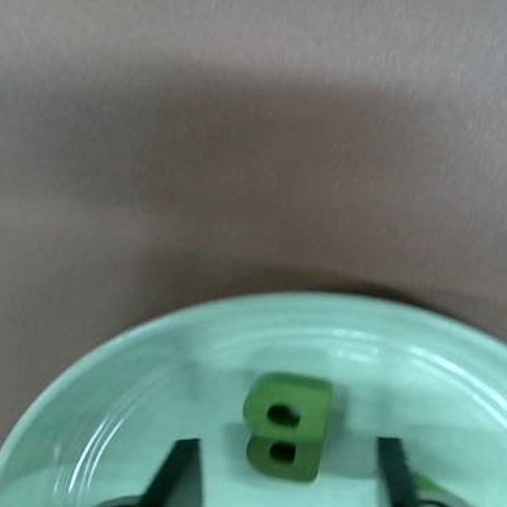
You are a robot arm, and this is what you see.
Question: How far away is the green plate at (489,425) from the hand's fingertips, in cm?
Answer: It measures 6.1 centimeters.

